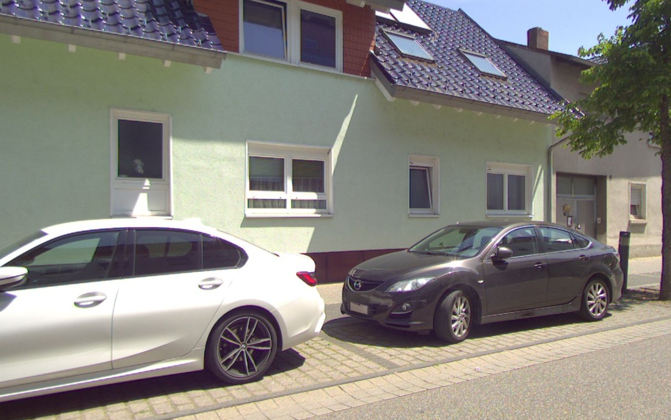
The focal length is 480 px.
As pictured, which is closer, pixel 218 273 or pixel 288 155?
pixel 218 273

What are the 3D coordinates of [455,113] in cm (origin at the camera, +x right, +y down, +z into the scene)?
(310, -240, 1250)

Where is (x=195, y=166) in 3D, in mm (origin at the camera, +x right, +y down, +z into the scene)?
(-2580, -762, 8830)

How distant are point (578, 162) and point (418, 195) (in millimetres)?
6762

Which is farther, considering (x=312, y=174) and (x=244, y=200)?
(x=312, y=174)

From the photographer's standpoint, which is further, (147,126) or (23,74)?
(147,126)

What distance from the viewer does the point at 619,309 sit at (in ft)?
25.0

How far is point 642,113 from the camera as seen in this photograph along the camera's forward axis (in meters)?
9.73

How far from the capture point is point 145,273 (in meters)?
3.95

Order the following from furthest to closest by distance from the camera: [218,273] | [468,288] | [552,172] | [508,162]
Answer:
[552,172]
[508,162]
[468,288]
[218,273]

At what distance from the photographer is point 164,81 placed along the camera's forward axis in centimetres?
859

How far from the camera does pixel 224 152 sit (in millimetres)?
9146

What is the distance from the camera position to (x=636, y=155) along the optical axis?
57.7ft

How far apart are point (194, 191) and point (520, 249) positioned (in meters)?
5.65

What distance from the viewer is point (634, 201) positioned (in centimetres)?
1798

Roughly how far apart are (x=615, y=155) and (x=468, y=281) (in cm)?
1384

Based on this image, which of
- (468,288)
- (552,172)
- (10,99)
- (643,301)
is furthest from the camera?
(552,172)

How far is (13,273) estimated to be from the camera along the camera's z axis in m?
3.52

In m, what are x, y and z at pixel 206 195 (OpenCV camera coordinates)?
(-2.41, -0.27, 8.98)

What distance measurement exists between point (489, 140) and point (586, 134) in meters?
2.76

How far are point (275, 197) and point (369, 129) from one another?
2747mm

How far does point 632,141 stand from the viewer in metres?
17.4

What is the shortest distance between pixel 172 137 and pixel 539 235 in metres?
6.47
